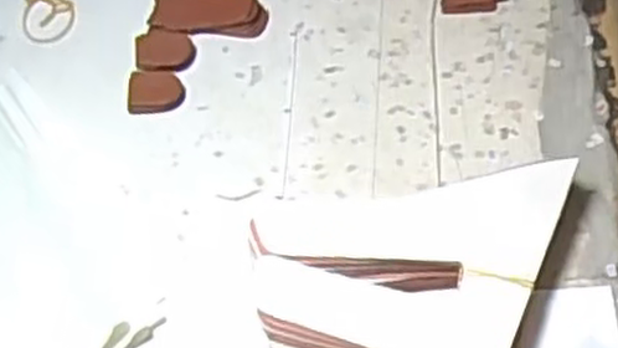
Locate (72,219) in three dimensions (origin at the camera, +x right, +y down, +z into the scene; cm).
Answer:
(-14.8, 2.9, 57.7)

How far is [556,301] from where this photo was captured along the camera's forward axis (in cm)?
52.1

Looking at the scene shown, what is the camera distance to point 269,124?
0.614m

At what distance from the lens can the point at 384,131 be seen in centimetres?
60.3

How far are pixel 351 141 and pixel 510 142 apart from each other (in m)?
0.103

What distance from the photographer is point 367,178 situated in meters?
0.578

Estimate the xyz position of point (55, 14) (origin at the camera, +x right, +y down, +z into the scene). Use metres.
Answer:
(-0.188, -0.118, 0.686)

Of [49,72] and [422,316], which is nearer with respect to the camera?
[422,316]

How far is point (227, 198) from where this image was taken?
1.916 feet

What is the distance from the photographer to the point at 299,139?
1.985 ft

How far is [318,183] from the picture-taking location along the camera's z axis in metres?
0.586

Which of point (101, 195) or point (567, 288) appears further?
point (101, 195)

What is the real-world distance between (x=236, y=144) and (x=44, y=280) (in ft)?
0.492

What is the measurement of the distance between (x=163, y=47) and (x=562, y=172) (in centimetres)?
29.1

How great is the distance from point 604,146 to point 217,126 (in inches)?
9.94

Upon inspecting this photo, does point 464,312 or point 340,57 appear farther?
point 340,57

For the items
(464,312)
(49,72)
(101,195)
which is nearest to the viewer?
(464,312)

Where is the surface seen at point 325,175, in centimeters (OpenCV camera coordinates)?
(1.1, 0.1, 58.8)

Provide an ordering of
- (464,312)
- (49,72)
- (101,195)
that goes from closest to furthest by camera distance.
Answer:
(464,312)
(101,195)
(49,72)

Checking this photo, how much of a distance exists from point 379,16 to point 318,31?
0.146 feet

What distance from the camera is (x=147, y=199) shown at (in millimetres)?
583

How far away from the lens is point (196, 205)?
58.1cm

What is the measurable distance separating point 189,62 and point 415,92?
161 mm
